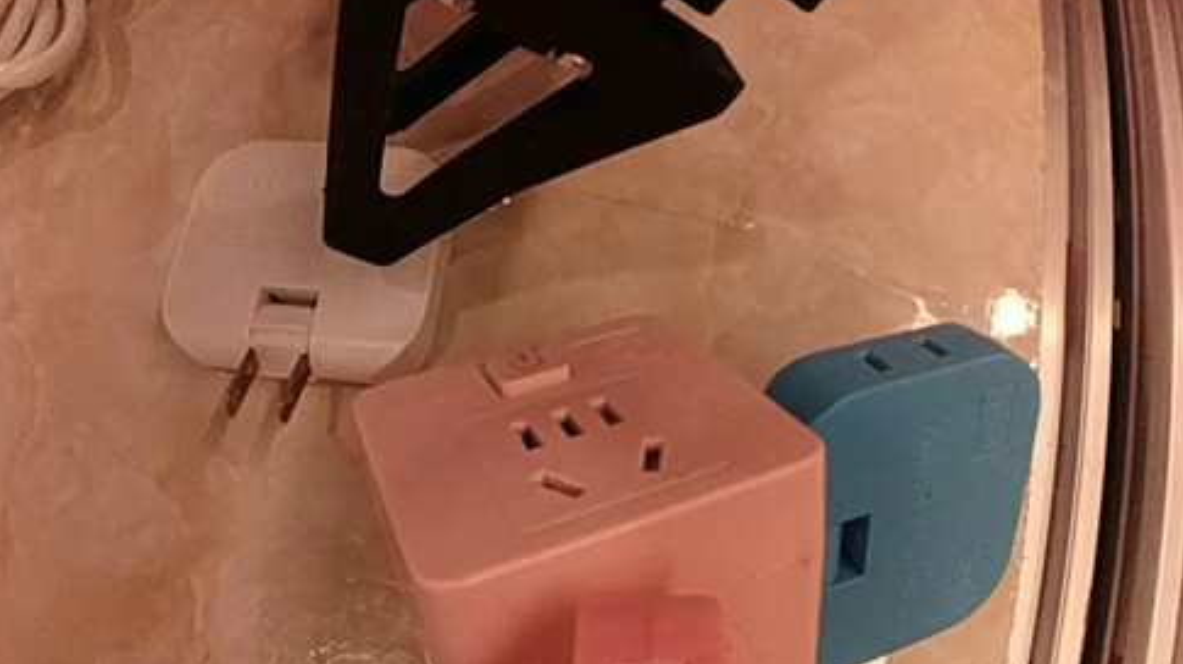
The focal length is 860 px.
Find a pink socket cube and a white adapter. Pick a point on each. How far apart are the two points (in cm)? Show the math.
Pink socket cube: at (593, 465), depth: about 11.8 cm
White adapter: at (262, 301), depth: about 18.0 cm
Offset across the image: about 8.6 cm
Depth offset = 18.0 - 11.8 = 6.2 cm
Straight-line distance = sqrt(offset across the image^2 + depth offset^2) = sqrt(8.6^2 + 6.2^2) = 10.6 cm
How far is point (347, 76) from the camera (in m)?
0.130
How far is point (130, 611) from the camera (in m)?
0.176
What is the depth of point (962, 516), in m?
0.154
